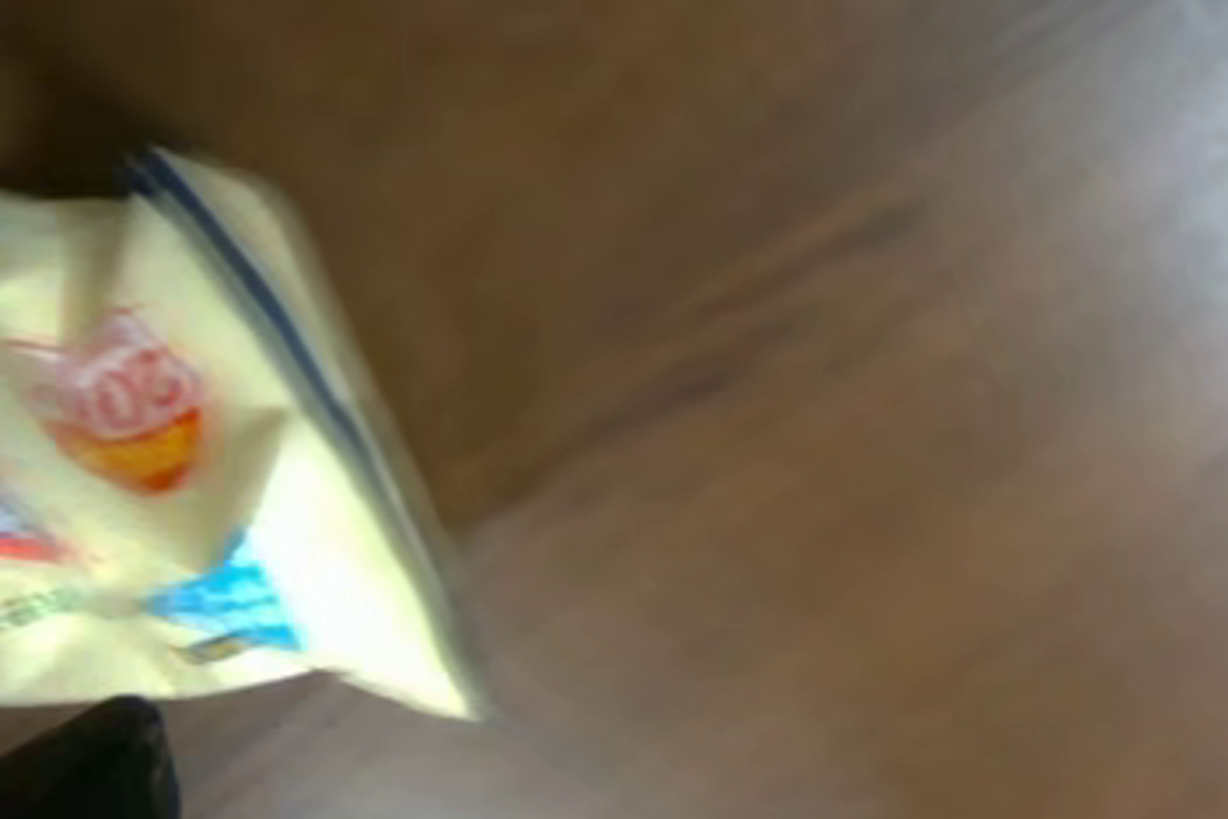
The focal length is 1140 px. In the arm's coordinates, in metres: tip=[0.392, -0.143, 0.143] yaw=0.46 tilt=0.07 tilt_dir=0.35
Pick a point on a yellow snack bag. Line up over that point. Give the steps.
Yellow snack bag: pixel (8, 477)
Where the gripper would land: (671, 205)
Error right in the picture ≈ -0.116 m
Error up in the picture ≈ -0.031 m
Picture right, in the arm's axes = (cos(yaw), sin(yaw)) = (cos(0.46), sin(0.46)) = (0.896, 0.444)
Picture up, in the arm's axes = (-sin(yaw), cos(yaw)) = (-0.444, 0.896)
Move = error right · picture right + error up · picture up = -0.116 · (0.896, 0.444) + (-0.031) · (-0.444, 0.896) = (-0.090, -0.079) m
Goal = tip + move = (0.392, -0.143) + (-0.090, -0.079) = (0.302, -0.222) m
Length of the move = √((-0.090)² + (-0.079)²) = 0.120 m
Lined up before moving (within 0.02 m)? 0.120 ≥ 0.02, so no
